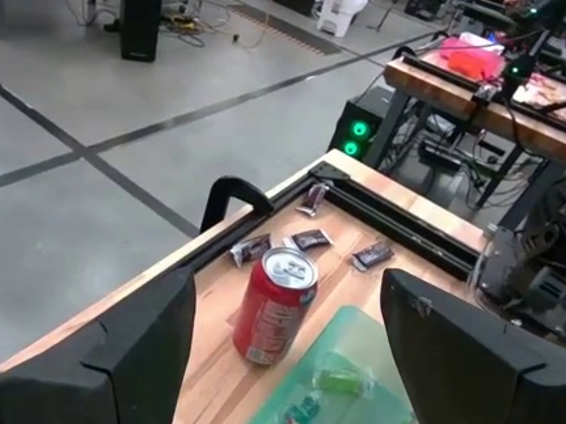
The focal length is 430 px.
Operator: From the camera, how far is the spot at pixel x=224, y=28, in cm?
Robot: 431.5
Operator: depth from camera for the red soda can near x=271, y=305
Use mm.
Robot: 392
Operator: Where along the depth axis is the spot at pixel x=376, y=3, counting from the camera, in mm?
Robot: 5905
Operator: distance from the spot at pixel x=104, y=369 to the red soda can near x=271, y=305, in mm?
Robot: 342
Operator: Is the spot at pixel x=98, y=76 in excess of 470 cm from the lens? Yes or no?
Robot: no
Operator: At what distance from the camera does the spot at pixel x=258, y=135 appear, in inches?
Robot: 108.5
